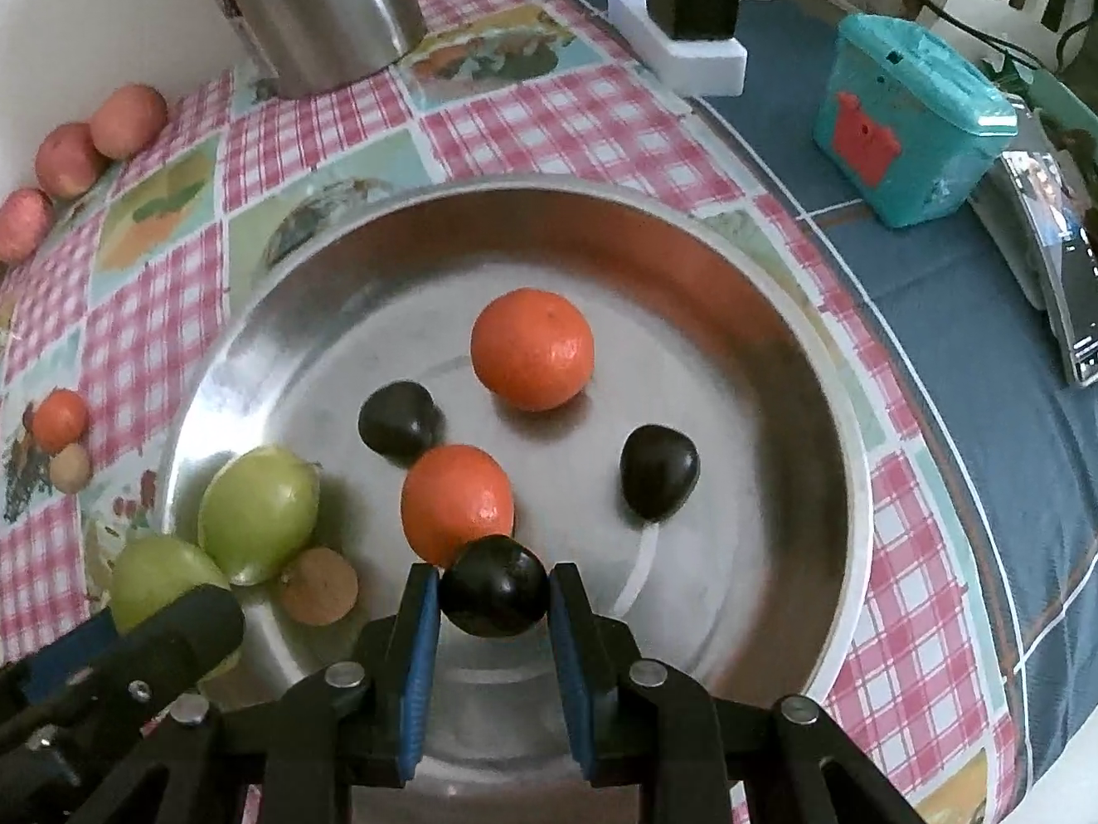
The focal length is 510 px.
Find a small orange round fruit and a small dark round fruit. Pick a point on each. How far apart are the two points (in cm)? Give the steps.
Small orange round fruit: pixel (532, 343), depth: about 14.7 cm
Small dark round fruit: pixel (496, 583), depth: about 11.3 cm
Offset in the image plane: about 6.3 cm
Depth offset = 14.7 - 11.3 = 3.4 cm
Distance = sqrt(offset in the image plane^2 + depth offset^2) = sqrt(6.3^2 + 3.4^2) = 7.2 cm
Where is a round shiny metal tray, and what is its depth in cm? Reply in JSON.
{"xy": [745, 591], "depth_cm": 14.0}
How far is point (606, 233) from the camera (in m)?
0.166
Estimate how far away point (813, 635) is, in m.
0.111
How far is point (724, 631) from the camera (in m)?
0.139
